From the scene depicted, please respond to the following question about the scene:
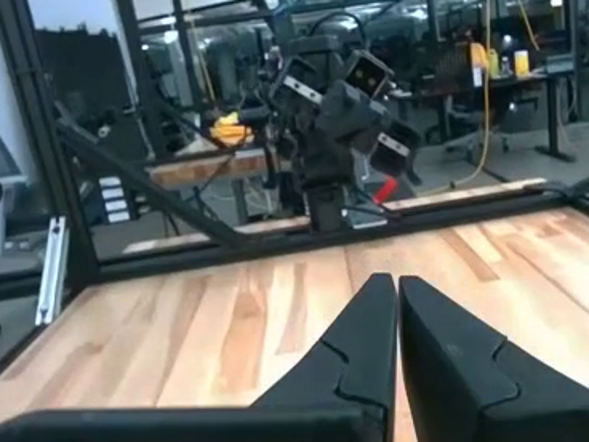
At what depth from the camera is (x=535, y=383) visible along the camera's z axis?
59 millimetres

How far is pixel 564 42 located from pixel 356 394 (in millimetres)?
4627

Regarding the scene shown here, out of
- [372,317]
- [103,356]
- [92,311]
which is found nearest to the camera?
[372,317]

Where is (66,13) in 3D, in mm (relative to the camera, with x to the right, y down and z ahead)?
(-1199, -1103, 2897)

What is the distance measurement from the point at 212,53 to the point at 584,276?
2.93 m

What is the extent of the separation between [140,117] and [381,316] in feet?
7.41

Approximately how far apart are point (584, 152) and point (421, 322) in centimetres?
440.3

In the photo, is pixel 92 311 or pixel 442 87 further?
pixel 442 87

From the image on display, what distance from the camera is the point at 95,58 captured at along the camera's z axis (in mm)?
2544

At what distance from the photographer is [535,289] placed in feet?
1.73

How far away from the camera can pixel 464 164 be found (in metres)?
3.91

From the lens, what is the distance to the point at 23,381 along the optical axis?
54.4 cm

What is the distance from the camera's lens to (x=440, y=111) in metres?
4.05

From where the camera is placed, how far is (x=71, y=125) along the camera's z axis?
76.4cm

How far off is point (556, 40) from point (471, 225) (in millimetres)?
3901

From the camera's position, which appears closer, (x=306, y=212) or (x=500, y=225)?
(x=500, y=225)

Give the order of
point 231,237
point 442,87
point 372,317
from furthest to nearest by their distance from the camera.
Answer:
point 442,87 → point 231,237 → point 372,317

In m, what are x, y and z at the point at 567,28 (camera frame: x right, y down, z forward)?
(2.165, -1.535, 3.865)

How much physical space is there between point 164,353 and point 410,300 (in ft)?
1.63

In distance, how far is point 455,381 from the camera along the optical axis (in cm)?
6.3

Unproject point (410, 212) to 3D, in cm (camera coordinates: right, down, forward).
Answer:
(18.5, -1.4, 81.2)

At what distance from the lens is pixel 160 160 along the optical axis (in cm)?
195.0
